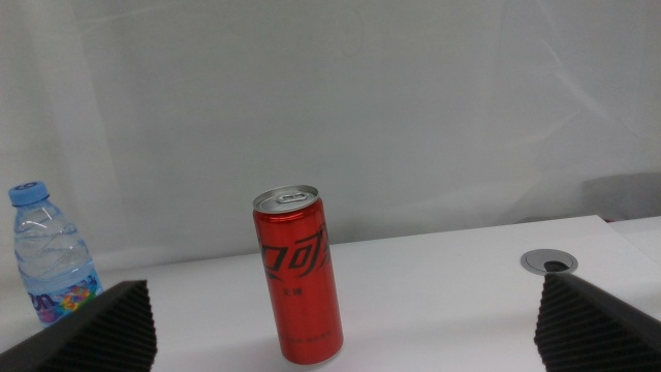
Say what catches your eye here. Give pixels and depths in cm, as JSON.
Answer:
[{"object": "can", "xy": [300, 273], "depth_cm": 35.9}, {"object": "blue-capped bottle", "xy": [50, 258], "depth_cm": 45.2}]

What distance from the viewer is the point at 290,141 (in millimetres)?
583

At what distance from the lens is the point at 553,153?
61.4cm

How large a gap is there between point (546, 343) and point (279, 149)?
0.492 meters

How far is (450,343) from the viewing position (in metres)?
0.400

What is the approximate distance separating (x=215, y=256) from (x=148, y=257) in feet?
0.289

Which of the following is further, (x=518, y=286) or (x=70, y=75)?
(x=70, y=75)

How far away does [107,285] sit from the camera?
58.7cm

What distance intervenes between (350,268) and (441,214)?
165mm

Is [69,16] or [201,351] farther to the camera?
[69,16]

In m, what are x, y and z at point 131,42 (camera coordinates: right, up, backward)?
(-0.217, 0.165, -0.531)

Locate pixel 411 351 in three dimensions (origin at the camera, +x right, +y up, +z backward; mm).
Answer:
(75, -138, -396)

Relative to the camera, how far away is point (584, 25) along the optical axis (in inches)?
22.05

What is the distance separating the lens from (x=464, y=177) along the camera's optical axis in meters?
0.614

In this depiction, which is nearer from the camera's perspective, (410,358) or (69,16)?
(410,358)

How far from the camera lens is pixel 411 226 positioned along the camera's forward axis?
2.074ft

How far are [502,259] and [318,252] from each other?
254 mm

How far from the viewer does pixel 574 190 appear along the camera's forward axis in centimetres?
63.3
